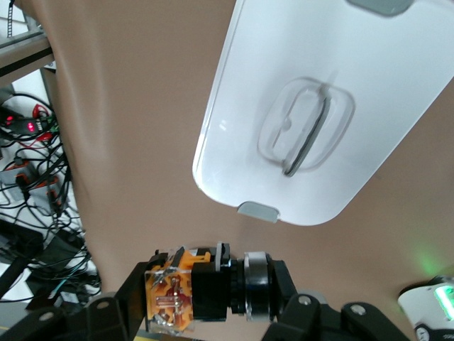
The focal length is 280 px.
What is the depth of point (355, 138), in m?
0.34
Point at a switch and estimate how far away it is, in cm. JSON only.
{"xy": [28, 127], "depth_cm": 55.8}
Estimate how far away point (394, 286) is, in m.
0.79
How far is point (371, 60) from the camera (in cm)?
28.0
